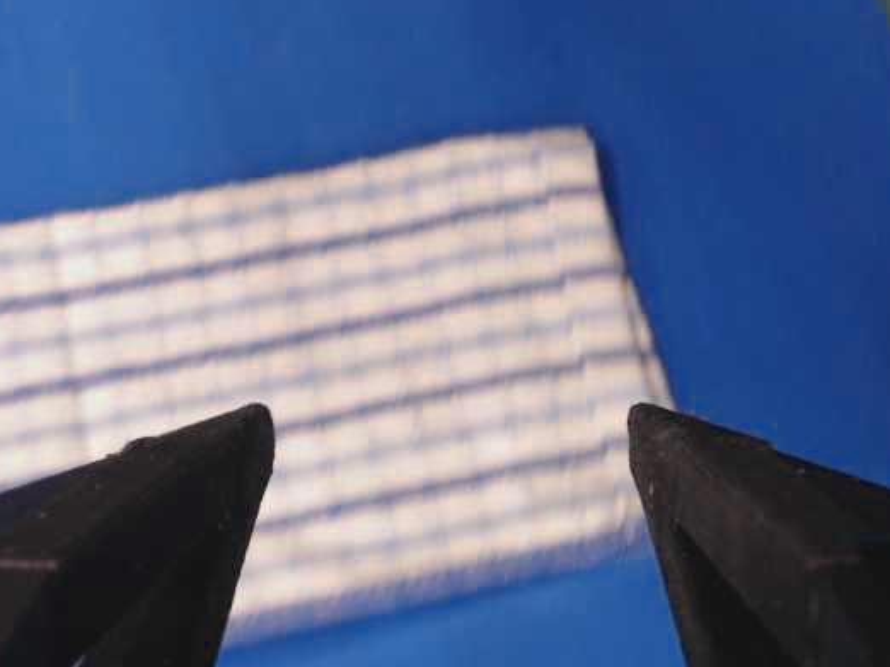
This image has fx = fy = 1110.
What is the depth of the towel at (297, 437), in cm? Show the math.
True size ≈ 13.4 cm
Opposite edges: (250, 183), (332, 620)
Size in the image = √((332 − 250)² + (620 − 183)²) = 445 px
Depth = focal length × true size / size in the image = 1110 × 13.4 / 445 = 33.4 cm
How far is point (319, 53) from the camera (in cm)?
35.8
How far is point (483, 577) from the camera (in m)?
0.308
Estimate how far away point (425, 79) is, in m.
0.357
